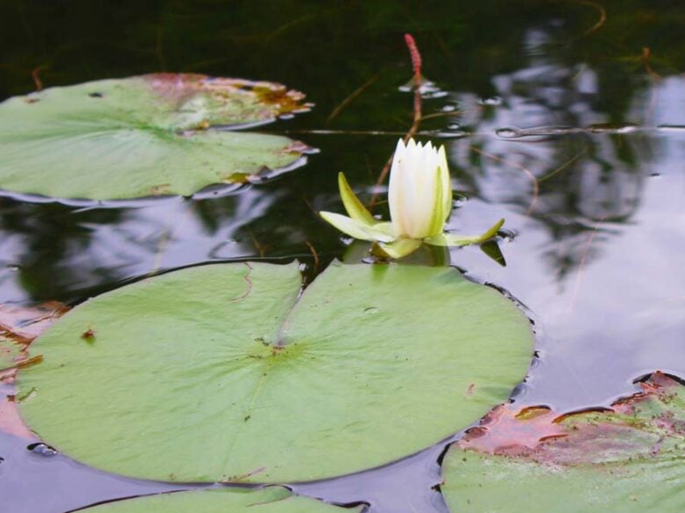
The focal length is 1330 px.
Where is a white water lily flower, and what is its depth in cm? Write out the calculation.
Location: (408, 204)
Opposite edges: (329, 222), (502, 220)
Size in pixels = √((502 - 329)² + (222 - 220)²) = 173 px
True size ≈ 7.9 cm
Depth = focal length · true size / size in pixels = 1330 · 7.9 / 173 = 60.7 cm
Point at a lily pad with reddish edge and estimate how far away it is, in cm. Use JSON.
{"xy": [126, 137], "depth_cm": 73.3}
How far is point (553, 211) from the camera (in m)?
0.66
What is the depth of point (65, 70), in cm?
86.8
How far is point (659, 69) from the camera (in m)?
0.82
